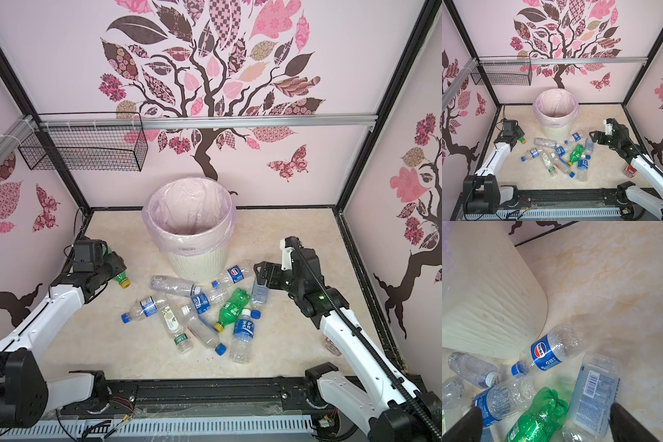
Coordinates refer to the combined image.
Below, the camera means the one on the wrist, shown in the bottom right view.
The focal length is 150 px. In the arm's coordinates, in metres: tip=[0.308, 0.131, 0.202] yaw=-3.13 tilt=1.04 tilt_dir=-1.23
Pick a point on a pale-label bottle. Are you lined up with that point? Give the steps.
Pale-label bottle: at (591, 396)
Going straight down, the gripper lands at: (591, 411)
Error right in the image ≈ 0.003 m
Error up in the image ≈ 0.018 m
Image right, in the arm's axes = (cos(yaw), sin(yaw)) = (cos(-3.13), sin(-3.13)) = (-1.000, -0.012)
Image up, in the arm's axes = (-sin(yaw), cos(yaw)) = (0.012, -1.000)
Move = error right * image right + error up * image up = 0.003 * (-1.000, -0.012) + 0.018 * (0.012, -1.000) = (-0.003, -0.018) m
Target = tip + move = (0.308, 0.131) + (-0.003, -0.018) = (0.305, 0.113) m
Distance to move = sqrt((-0.003)^2 + (-0.018)^2) = 0.018 m
Lined up (within 0.02 m)? 0.018 < 0.02, so yes
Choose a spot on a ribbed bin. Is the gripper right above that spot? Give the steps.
Ribbed bin: at (489, 294)
Going straight down, the gripper lands at: (591, 411)
Error right in the image ≈ -0.097 m
Error up in the image ≈ 0.140 m
Image right, in the arm's axes = (cos(yaw), sin(yaw)) = (cos(-3.13), sin(-3.13)) = (-1.000, -0.012)
Image up, in the arm's axes = (-sin(yaw), cos(yaw)) = (0.012, -1.000)
Move = error right * image right + error up * image up = -0.097 * (-1.000, -0.012) + 0.140 * (0.012, -1.000) = (0.099, -0.139) m
Target = tip + move = (0.308, 0.131) + (0.099, -0.139) = (0.407, -0.008) m
Distance to move = sqrt(0.099^2 + (-0.139)^2) = 0.171 m
Lined up (within 0.02 m)? 0.171 >= 0.02, so no
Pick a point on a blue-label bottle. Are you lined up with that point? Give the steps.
Blue-label bottle: at (546, 351)
Going straight down, the gripper lands at: (591, 411)
Error right in the image ≈ -0.064 m
Error up in the image ≈ 0.089 m
Image right, in the arm's axes = (cos(yaw), sin(yaw)) = (cos(-3.13), sin(-3.13)) = (-1.000, -0.012)
Image up, in the arm's axes = (-sin(yaw), cos(yaw)) = (0.012, -1.000)
Move = error right * image right + error up * image up = -0.064 * (-1.000, -0.012) + 0.089 * (0.012, -1.000) = (0.065, -0.088) m
Target = tip + move = (0.308, 0.131) + (0.065, -0.088) = (0.373, 0.043) m
Distance to move = sqrt(0.065^2 + (-0.088)^2) = 0.109 m
Lined up (within 0.02 m)? 0.109 >= 0.02, so no
